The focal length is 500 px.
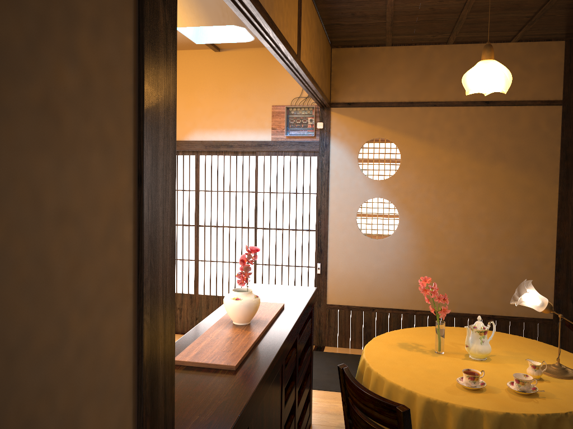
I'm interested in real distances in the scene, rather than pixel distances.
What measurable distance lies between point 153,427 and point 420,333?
251cm

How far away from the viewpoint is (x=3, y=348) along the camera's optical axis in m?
0.74

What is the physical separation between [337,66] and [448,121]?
122 cm

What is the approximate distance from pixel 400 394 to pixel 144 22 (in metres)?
2.15

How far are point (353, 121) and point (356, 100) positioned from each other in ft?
0.67

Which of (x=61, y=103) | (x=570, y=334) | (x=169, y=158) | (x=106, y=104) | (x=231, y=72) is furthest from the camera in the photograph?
(x=231, y=72)

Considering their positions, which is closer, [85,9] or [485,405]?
[85,9]

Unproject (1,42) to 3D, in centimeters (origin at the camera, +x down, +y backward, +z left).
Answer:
(-23, -72, 42)

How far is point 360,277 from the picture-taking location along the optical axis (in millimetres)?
5006

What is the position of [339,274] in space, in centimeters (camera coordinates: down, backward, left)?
(76, -505, -54)

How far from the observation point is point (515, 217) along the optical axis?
15.4 feet

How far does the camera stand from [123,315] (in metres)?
1.09

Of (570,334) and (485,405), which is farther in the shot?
(570,334)

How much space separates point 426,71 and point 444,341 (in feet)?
9.20

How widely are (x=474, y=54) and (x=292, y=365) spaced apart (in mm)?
3517

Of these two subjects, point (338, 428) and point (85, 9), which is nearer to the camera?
point (85, 9)

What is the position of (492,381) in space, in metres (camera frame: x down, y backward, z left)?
(0.95, -2.59, -1.08)

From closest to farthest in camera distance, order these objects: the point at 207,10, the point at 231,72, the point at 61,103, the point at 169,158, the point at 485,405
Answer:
1. the point at 61,103
2. the point at 169,158
3. the point at 485,405
4. the point at 207,10
5. the point at 231,72

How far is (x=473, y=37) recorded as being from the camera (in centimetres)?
455

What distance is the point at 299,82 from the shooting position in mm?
3665

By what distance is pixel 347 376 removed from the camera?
1.99 meters

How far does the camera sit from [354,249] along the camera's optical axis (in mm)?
5006

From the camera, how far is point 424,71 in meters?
4.80
